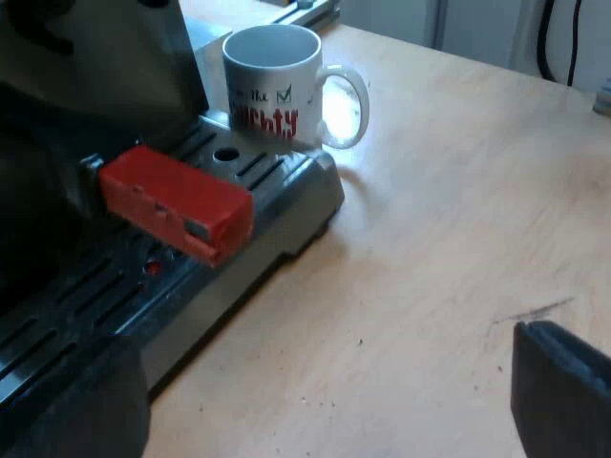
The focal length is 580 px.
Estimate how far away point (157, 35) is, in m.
0.395
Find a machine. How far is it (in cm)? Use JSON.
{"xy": [105, 57], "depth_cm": 36.2}
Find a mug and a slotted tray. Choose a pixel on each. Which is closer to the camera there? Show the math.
Mug: at (275, 86), depth ≈ 44.9 cm
Slotted tray: at (291, 200), depth ≈ 39.4 cm
Comparison: 39.4 < 44.9
Closer to the camera: slotted tray
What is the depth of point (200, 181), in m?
0.177
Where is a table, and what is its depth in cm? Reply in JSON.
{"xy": [430, 248], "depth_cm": 43.1}
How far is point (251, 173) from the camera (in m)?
0.408
